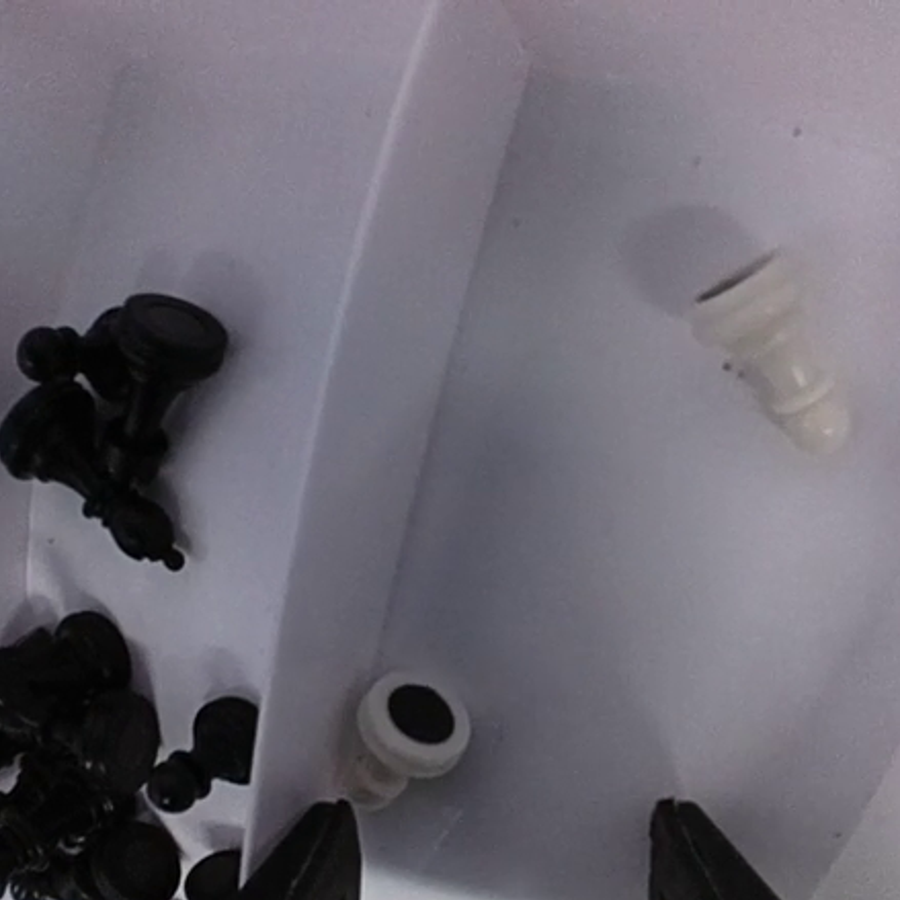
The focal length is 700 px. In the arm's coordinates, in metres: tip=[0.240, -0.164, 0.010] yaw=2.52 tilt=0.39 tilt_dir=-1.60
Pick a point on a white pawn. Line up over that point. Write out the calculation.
White pawn: pixel (747, 316)
Going straight down, the gripper lands at: (514, 813)
Gap right in the image ≈ 0.030 m
Gap up in the image ≈ 0.073 m
Image right, in the arm's axes = (cos(yaw), sin(yaw)) = (cos(2.52), sin(2.52)) = (-0.813, 0.582)
Image up, in the arm's axes = (-sin(yaw), cos(yaw)) = (-0.582, -0.813)
Move = gap right · image right + gap up · image up = 0.030 · (-0.813, 0.582) + 0.073 · (-0.582, -0.813) = (-0.067, -0.042) m
Goal = tip + move = (0.240, -0.164) + (-0.067, -0.042) = (0.173, -0.206) m
Length of the move = √((-0.067)² + (-0.042)²) = 0.079 m
Lined up to begin with (within 0.02 m)? 0.079 ≥ 0.02, so no
